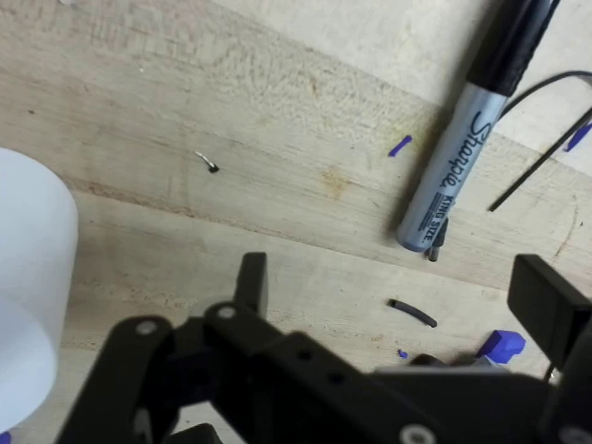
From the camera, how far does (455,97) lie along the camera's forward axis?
0.731 ft

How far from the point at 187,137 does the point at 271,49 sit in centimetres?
5.2

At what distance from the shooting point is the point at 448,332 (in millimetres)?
322

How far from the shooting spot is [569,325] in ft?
0.408

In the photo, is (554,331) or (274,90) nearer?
(554,331)

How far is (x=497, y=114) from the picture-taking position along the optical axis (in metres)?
0.214

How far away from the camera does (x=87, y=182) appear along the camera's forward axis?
197 mm

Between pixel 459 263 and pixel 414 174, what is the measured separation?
8.1 cm

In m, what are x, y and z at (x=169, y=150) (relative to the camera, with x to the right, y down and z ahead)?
(-0.055, -0.031, 0.199)

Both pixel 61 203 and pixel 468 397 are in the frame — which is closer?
pixel 468 397

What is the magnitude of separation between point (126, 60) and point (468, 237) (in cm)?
21.2

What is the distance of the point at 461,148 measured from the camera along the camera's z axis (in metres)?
0.221

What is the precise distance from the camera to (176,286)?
9.42 inches

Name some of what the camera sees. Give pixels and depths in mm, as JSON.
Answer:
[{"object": "marker", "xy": [454, 160], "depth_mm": 224}]

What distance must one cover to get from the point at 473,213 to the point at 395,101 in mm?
95

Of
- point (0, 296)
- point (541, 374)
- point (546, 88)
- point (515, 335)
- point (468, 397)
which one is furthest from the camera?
point (541, 374)

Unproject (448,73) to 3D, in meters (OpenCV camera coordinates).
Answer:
(0.073, -0.071, 0.215)

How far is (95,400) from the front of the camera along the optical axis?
86 millimetres
